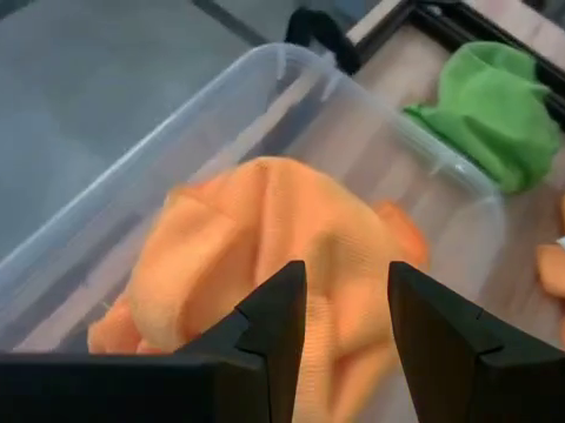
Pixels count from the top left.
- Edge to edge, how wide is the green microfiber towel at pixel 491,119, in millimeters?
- roughly 151mm
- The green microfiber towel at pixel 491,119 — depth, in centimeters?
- 38.5cm or so.
